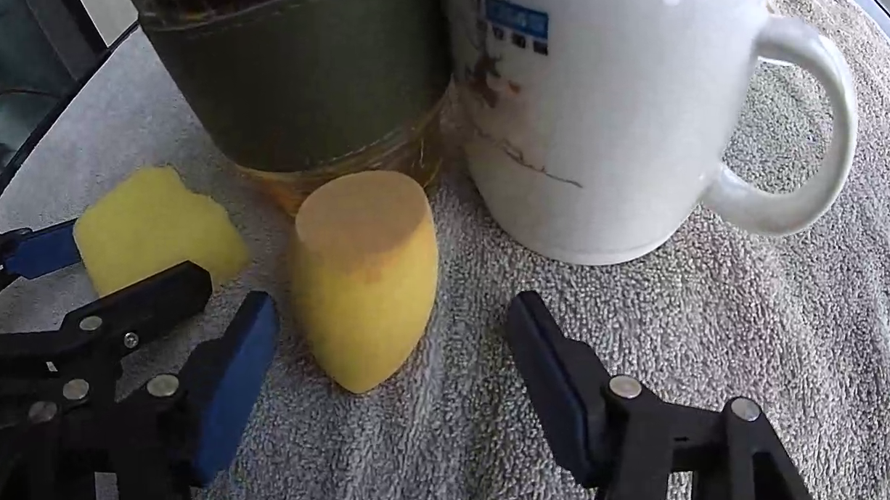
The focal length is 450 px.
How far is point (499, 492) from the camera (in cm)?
9.0
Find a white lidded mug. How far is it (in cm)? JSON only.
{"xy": [599, 117], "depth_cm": 8.3}
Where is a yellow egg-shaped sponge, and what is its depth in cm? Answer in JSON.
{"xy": [367, 284], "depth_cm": 9.8}
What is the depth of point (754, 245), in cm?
11.1
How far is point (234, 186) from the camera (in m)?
0.183
